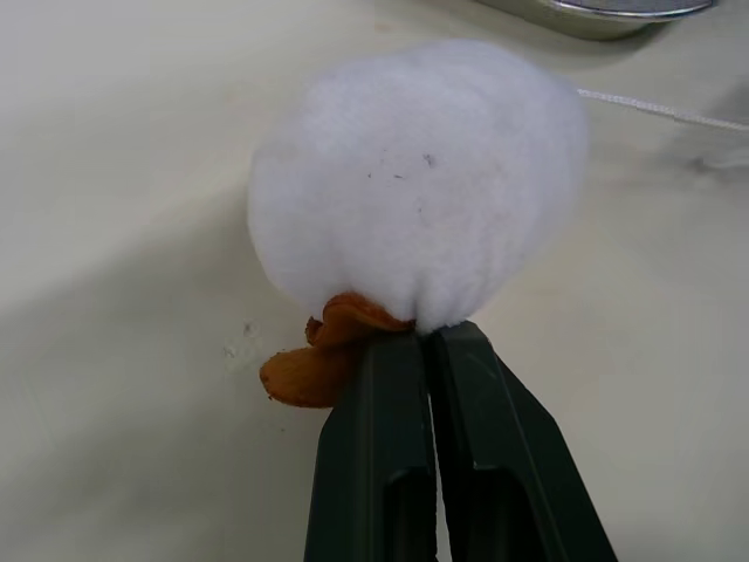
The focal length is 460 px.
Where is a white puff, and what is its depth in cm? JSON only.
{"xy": [416, 189], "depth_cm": 8.1}
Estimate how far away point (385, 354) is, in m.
0.073
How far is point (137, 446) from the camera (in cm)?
10.0
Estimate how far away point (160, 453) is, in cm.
9.9
